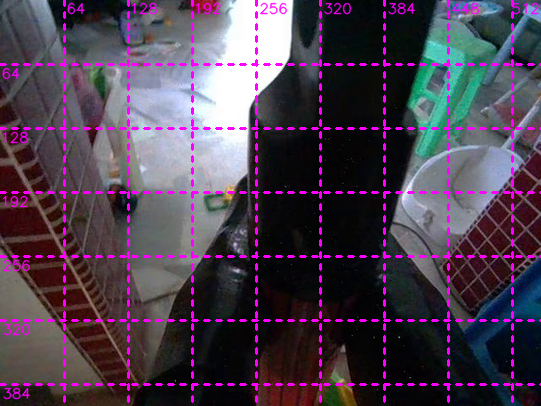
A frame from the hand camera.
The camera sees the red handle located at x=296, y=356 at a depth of 78 mm.
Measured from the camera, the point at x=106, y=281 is 499 mm away.
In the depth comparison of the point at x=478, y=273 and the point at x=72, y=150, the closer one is the point at x=72, y=150.
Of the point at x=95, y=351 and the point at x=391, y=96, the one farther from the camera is the point at x=95, y=351.
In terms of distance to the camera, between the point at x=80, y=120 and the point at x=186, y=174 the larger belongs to the point at x=186, y=174.
